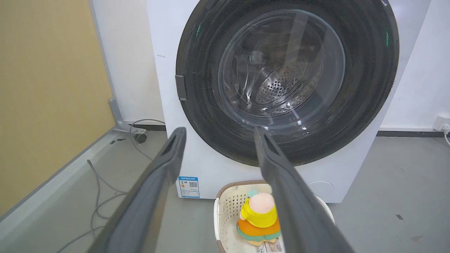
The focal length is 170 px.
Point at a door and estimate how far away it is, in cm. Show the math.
Location: (368, 88)
Endpoints: (176, 83), (393, 83)
Span in pixels = 393 - 176 = 217 px
Actual span ≈ 48.7 cm
Depth = focal length · actual span / span in pixels = 170 · 48.7 / 217 = 38.2 cm
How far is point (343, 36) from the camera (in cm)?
36.5
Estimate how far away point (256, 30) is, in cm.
39.2
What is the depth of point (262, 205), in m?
0.499
